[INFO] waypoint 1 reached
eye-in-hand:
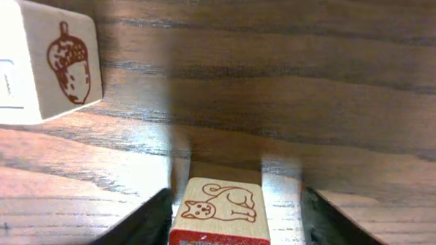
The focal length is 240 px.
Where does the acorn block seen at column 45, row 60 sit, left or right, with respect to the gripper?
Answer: left
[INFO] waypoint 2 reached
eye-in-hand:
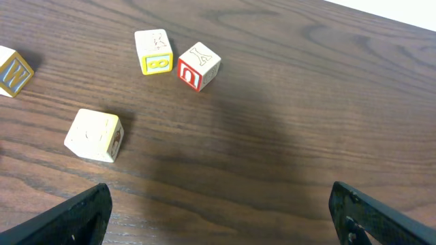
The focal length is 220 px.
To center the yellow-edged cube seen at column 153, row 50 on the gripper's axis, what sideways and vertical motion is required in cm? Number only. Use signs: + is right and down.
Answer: (-5.8, -4.6)
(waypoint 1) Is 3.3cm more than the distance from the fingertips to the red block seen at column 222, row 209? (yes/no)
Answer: Yes
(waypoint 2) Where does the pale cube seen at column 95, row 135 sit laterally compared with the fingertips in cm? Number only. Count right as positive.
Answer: -8.7
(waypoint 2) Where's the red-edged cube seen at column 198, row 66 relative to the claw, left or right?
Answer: left
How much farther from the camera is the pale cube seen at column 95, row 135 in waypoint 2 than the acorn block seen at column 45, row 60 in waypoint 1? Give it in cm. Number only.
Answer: 9.8
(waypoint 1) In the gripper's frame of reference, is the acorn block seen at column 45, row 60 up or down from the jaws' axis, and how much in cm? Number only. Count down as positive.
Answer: -6.0
